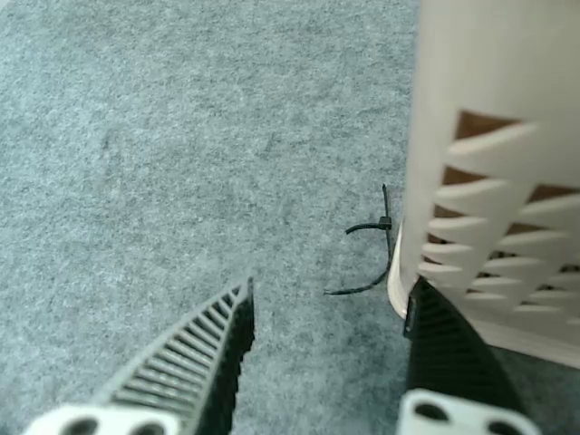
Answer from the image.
> Tell me how far into the scene the surface at (202, 42) sits, measured from the camera.
285 millimeters.
> Tell me how far into the scene the surface at (91, 163) sits, measured from the camera.
251 millimeters.
> What's the as-the-crow-flies distance from the surface at (91, 163) to the surface at (59, 49)?
121 millimeters.
> Say which is nearer to the lens: the surface at (395, 227) or the surface at (336, 28).
The surface at (395, 227).
> Work out how far the surface at (96, 331) is from the camera's viewpoint.
200 millimeters.
> Where along the depth axis is the surface at (259, 365), counting from the camera?
179 millimeters.
